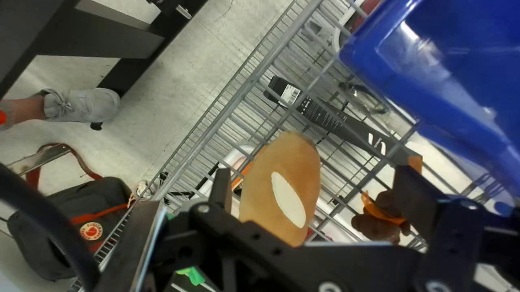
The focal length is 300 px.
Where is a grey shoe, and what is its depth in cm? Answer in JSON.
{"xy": [83, 106], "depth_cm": 78.3}
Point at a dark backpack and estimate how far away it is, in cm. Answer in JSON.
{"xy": [90, 231], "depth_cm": 91.3}
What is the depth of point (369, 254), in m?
0.090
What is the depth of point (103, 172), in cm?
95.4
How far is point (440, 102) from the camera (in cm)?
16.9
